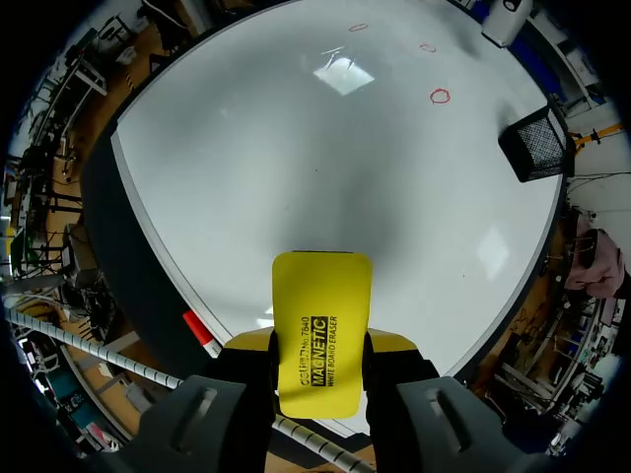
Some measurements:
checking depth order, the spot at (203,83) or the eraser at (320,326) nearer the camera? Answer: the eraser at (320,326)
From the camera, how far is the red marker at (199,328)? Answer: approx. 16.6 centimetres
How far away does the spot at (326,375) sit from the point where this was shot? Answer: approx. 8.7 centimetres
